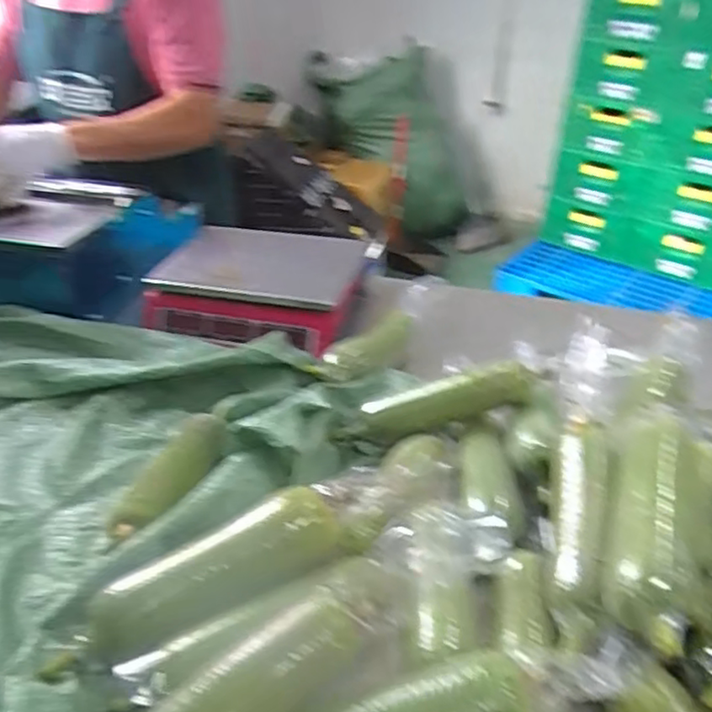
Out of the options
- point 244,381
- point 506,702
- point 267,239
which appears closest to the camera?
point 506,702

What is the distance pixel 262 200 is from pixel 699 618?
2233 millimetres

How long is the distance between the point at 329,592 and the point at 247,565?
0.11m

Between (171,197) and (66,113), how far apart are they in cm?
24.7

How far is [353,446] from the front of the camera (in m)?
0.82

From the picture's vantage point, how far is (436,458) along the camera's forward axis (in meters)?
0.75

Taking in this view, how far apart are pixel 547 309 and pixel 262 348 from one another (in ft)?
1.65

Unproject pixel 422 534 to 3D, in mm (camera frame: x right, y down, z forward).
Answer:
(59, 157, 581)

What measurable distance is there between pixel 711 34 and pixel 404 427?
2.23 metres

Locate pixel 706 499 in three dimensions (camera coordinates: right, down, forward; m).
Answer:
(0.303, 0.124, 0.571)

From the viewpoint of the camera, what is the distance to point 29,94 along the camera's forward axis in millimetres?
1255

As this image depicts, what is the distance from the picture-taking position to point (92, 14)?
1138 mm

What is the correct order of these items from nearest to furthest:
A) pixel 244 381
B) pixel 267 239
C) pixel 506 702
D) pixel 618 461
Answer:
1. pixel 506 702
2. pixel 618 461
3. pixel 244 381
4. pixel 267 239

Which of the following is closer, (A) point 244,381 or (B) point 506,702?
(B) point 506,702

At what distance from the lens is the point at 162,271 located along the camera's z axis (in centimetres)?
101.0

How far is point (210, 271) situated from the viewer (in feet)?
3.22

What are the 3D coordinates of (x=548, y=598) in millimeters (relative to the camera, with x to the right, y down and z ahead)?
(164, 207, 564)

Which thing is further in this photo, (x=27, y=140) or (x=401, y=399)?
(x=27, y=140)

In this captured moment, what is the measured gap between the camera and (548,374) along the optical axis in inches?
30.15

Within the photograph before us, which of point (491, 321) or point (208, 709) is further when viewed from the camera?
point (491, 321)

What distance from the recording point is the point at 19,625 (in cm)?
59.1

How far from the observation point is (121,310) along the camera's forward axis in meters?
1.01

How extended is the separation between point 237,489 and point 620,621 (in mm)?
376
